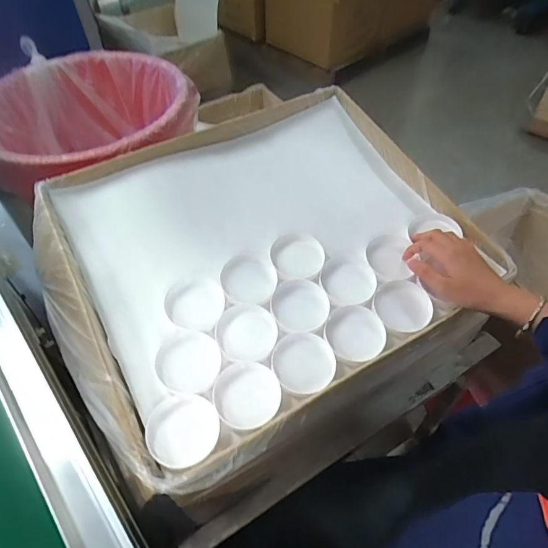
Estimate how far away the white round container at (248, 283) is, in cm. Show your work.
Edge pixels: (220, 279), (277, 279)
Real size ~ 8.0 cm
Size in the image = 277 - 220 = 57 px
Focal length ~ 410 px
Depth = focal length * real size / size in the image = 410 * 8.0 / 57 = 57.5 cm
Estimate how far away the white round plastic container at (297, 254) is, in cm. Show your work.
Edge pixels: (270, 256), (325, 256)
Real size ~ 7.9 cm
Size in the image = 325 - 270 = 55 px
Depth = focal length * real size / size in the image = 410 * 7.9 / 55 = 58.9 cm
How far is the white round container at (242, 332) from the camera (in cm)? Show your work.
Edge pixels: (214, 332), (278, 332)
Real size ~ 8.1 cm
Size in the image = 278 - 214 = 64 px
Depth = focal length * real size / size in the image = 410 * 8.1 / 64 = 51.9 cm
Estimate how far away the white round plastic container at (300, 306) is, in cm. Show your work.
Edge pixels: (270, 306), (330, 306)
Real size ~ 7.9 cm
Size in the image = 330 - 270 = 60 px
Depth = focal length * real size / size in the image = 410 * 7.9 / 60 = 54.0 cm
